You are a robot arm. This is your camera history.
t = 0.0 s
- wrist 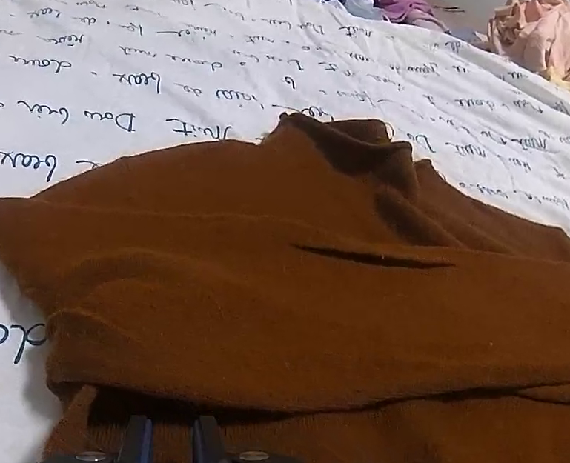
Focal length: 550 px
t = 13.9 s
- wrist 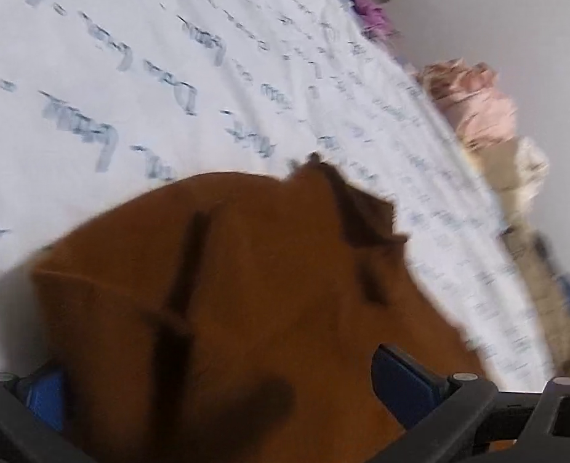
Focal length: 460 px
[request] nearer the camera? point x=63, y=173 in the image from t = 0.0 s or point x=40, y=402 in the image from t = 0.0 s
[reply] Point x=40, y=402 in the image from t = 0.0 s, it seems.
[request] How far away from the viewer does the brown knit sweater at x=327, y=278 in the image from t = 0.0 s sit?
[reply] Roughly 267mm from the viewpoint.
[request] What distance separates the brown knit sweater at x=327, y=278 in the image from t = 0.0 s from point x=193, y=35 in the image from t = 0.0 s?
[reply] That's roughly 358mm.
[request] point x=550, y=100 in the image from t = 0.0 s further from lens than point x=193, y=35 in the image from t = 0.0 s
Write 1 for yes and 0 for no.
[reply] 1
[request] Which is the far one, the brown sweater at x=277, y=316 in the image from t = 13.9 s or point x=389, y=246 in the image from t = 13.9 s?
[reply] The more distant is point x=389, y=246 in the image from t = 13.9 s.
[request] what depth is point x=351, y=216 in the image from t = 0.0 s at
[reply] Its depth is about 329mm.
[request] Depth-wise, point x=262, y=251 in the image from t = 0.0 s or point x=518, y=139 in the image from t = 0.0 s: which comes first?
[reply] Point x=262, y=251 in the image from t = 0.0 s is closest.
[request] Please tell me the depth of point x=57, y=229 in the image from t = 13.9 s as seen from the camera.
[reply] Roughly 145mm from the viewpoint.
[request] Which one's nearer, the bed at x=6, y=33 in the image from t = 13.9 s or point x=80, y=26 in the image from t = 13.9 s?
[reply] The bed at x=6, y=33 in the image from t = 13.9 s is closer to the camera.
